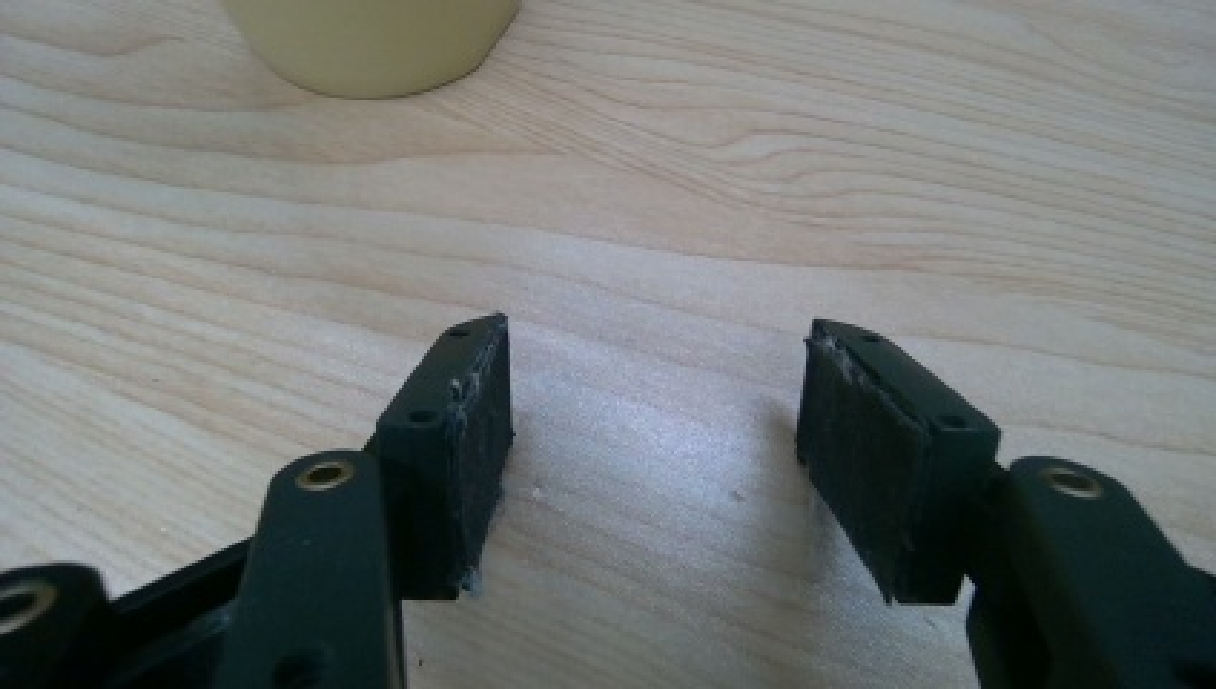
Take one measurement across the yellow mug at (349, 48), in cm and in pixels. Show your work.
True size: about 5.6 cm
Opposite edges: (253, 48), (491, 48)
Apparent size = 491 - 253 = 238 px
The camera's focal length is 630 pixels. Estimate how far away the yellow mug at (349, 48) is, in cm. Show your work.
Distance = focal length * true size / apparent size = 630 * 5.6 / 238 = 14.8 cm
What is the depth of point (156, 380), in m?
0.113
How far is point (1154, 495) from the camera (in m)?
0.106
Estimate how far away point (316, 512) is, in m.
0.059
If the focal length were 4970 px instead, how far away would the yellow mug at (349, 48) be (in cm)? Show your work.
Distance = focal length * true size / apparent size = 4970 * 5.6 / 238 = 116.9 cm
